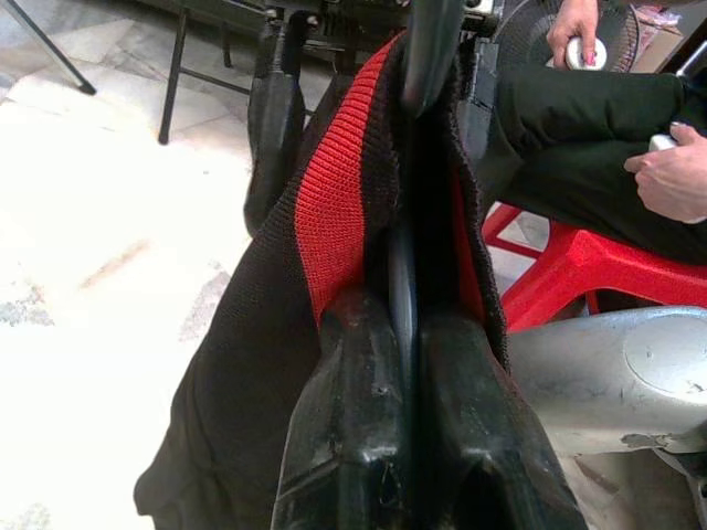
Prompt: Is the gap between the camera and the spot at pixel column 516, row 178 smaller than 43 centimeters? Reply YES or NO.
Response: NO

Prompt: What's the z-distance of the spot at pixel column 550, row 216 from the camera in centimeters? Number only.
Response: 70.7

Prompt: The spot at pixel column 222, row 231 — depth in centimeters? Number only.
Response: 103.4

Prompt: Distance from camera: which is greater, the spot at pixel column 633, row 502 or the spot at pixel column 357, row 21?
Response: spot at pixel column 633, row 502

